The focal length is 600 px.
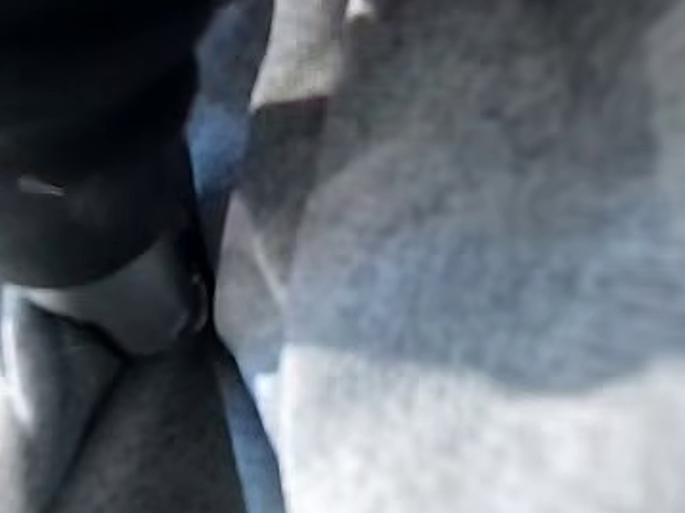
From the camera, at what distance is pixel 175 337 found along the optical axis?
0.087 meters

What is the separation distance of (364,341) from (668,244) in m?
0.031

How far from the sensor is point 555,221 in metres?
0.063

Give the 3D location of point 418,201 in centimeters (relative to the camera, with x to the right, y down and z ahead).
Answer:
(0.8, -0.6, 6.7)

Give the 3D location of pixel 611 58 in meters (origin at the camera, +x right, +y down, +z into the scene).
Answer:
(0.027, -0.020, 0.062)

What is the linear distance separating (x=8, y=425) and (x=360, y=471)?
4.9cm

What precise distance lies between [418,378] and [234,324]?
0.030m

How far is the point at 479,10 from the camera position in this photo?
69 millimetres

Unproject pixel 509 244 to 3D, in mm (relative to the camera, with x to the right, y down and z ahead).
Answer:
(18, -1, 64)

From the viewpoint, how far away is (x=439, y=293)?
65 millimetres

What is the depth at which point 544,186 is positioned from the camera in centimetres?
6.4

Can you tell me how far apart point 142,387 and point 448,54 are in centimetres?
6.0

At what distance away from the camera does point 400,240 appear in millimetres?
67

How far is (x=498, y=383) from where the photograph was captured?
0.061 meters

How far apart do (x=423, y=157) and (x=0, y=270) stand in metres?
0.054

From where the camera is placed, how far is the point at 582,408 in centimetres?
5.8

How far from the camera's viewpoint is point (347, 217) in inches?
2.72

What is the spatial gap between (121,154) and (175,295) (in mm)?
22
